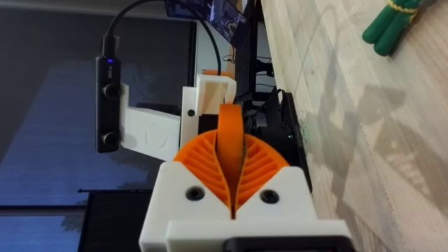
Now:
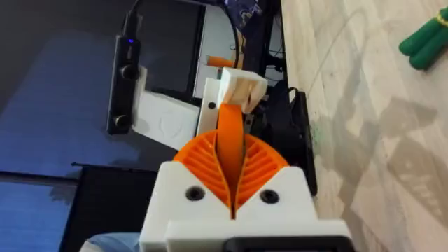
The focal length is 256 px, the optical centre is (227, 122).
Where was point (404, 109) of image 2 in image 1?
[378, 95]
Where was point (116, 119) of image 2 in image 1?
[104, 137]
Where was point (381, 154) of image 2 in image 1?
[362, 143]
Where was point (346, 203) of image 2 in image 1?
[338, 196]
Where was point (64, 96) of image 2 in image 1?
[66, 124]
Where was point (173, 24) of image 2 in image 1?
[167, 43]
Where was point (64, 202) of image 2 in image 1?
[75, 231]
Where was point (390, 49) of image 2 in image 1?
[358, 40]
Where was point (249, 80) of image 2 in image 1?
[221, 83]
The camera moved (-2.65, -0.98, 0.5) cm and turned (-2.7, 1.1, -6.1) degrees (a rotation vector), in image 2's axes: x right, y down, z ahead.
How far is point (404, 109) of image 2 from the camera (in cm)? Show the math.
In image 1: (378, 95)
Lens distortion: small
With the camera's turn undone = (378, 95) rotated by (2.7, -1.1, 6.1) degrees = (375, 99)
Shift in x = 375 - 404 = -29 px
Pixels from centre = 375 - 227 = 148 px
Depth = (focal length * move right - pixels from centre * move ahead) / shift = (256 * (-2.65) - 148 * 0.5) / (-29) = (-678.4 - 74) / (-29) = -752.4 / (-29) = 25.9 cm
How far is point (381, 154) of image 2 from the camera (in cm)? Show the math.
In image 1: (362, 143)
Lens distortion: small
With the camera's turn undone = (362, 143) rotated by (2.7, -1.1, 6.1) degrees = (353, 145)
Shift in x = 353 - 381 = -28 px
Pixels from centre = 353 - 227 = 126 px
Depth = (focal length * move right - pixels from centre * move ahead) / shift = (256 * (-2.65) - 126 * 0.5) / (-28) = (-678.4 - 63) / (-28) = -741.4 / (-28) = 26.5 cm
